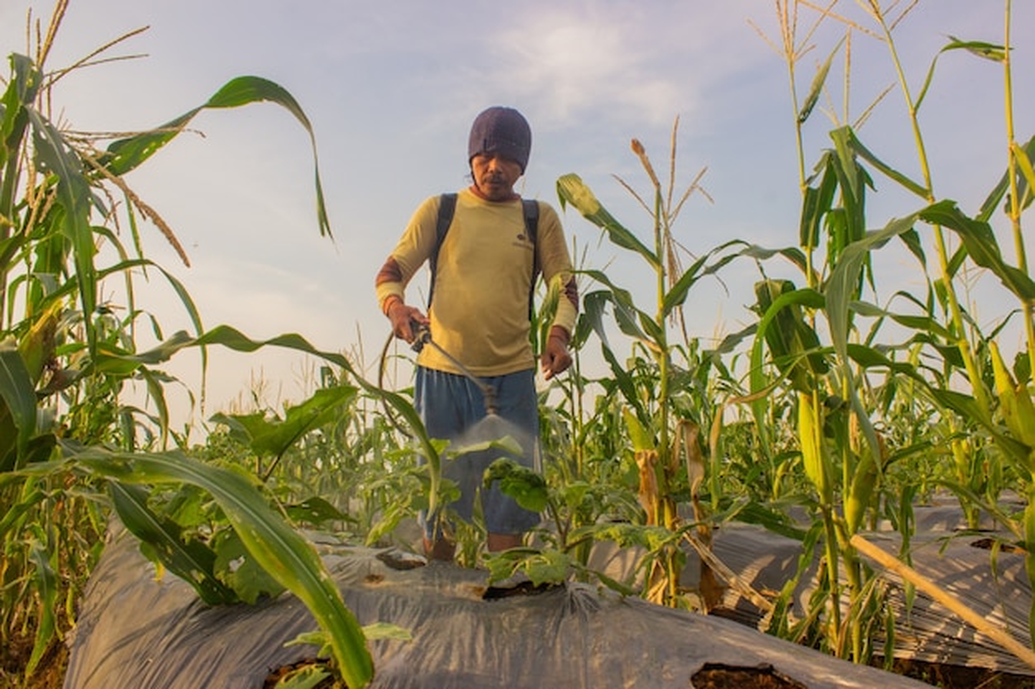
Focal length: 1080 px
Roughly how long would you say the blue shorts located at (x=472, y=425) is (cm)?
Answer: 52.2 centimeters
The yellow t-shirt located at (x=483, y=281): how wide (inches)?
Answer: 23.1 inches
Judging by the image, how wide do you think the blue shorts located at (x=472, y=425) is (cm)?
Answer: 35.7 centimeters
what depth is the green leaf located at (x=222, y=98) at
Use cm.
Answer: 223.7 centimeters
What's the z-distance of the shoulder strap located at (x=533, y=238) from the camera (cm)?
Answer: 365.6 centimeters
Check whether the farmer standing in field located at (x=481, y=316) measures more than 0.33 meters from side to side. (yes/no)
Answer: Yes
